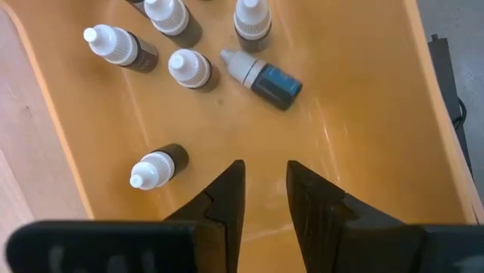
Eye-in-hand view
Compute the x-y correction (gripper frame, no approach) needed to point the gripper at the bin seen at (363,152). In centimetres, please. Tell me briefly. You'd go 4.9 centimetres to the right and 0.5 centimetres up.
